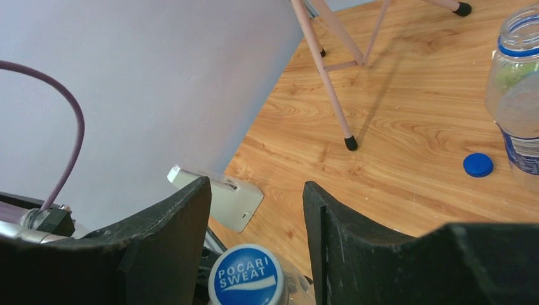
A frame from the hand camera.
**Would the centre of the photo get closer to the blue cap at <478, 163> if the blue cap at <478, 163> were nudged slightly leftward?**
yes

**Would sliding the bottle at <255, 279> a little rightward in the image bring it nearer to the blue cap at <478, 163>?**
yes

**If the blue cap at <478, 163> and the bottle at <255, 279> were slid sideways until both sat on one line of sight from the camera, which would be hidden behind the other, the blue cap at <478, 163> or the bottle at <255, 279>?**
the blue cap

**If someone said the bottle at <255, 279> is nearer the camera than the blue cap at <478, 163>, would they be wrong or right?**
right

